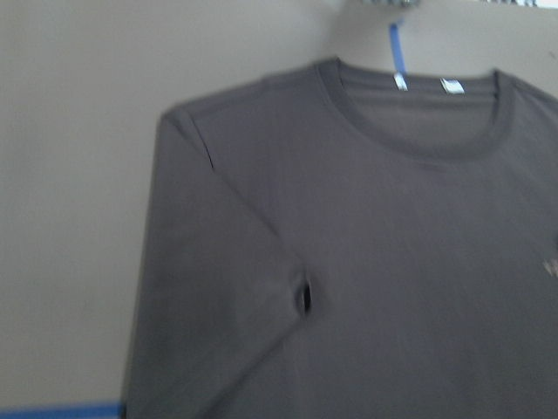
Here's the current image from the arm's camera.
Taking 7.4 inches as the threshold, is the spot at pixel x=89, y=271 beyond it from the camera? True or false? True.
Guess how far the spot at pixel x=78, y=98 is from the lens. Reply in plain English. About 13 inches from the camera.
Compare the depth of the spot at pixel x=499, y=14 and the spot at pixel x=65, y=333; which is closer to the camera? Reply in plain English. The spot at pixel x=65, y=333 is the nearer one.
